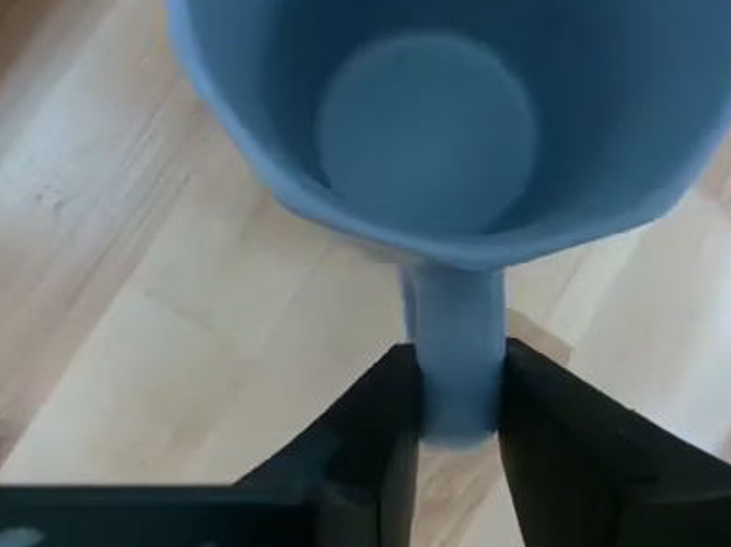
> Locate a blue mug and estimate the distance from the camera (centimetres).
(475,98), 14cm
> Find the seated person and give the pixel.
Not found
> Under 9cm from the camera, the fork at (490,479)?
Fork not found
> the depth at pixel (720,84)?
9cm
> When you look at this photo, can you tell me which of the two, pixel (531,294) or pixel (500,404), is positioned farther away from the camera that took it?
Pixel (531,294)
